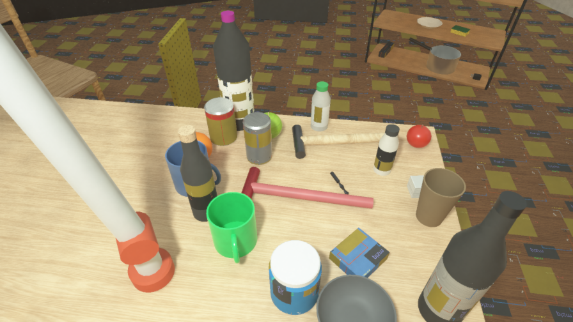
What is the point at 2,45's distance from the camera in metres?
0.342

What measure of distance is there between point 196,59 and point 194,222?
2104 mm

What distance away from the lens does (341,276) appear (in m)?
0.644

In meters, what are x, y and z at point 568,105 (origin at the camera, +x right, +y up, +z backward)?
(1.737, 0.341, -2.214)

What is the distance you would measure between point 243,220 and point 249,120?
235mm

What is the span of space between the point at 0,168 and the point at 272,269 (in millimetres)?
781

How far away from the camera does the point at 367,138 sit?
95.2cm

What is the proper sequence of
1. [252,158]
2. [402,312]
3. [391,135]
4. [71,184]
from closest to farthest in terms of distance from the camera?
[71,184]
[402,312]
[391,135]
[252,158]

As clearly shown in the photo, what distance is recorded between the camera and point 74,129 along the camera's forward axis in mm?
439

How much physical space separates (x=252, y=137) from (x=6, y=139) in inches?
27.48

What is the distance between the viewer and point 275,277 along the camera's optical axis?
0.577 m

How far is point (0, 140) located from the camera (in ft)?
3.210

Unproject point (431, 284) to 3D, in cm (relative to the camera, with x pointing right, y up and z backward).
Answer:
(23.6, -20.2, -58.6)

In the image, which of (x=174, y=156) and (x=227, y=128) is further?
(x=227, y=128)

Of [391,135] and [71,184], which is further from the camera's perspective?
[391,135]

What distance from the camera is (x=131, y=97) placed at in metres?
2.282

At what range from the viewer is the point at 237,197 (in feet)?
2.365
